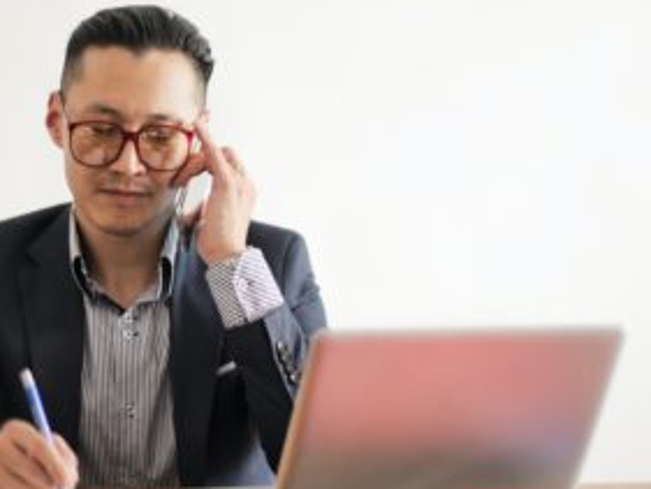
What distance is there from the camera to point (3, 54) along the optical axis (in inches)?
119

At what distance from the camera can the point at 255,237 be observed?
6.88 feet

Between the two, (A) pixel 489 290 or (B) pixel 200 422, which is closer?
(B) pixel 200 422

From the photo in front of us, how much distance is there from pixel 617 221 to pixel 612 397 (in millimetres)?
411

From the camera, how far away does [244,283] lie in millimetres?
1882

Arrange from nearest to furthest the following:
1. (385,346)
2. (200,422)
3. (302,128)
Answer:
1. (385,346)
2. (200,422)
3. (302,128)

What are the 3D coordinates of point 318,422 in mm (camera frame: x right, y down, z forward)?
(-7, 158, 1236)

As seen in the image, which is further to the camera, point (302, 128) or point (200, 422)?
point (302, 128)

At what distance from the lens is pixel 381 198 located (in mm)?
3201

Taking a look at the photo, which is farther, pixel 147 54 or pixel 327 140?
pixel 327 140

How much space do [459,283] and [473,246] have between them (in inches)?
3.6

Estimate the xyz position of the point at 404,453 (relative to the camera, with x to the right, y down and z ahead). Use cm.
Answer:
(7, 19, 130)

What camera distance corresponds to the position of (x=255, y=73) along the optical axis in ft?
10.3

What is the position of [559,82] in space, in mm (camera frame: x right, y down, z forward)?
(537, -376, 3260)

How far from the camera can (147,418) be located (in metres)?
2.04

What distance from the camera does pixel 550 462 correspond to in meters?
1.39

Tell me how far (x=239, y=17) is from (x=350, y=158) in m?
0.41

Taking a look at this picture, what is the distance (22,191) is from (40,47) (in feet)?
1.07

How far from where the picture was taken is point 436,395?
1262 mm

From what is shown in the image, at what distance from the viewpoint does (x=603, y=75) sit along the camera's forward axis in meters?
3.28

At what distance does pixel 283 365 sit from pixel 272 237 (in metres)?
0.31

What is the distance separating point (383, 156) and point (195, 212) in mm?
1185

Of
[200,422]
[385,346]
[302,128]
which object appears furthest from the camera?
[302,128]
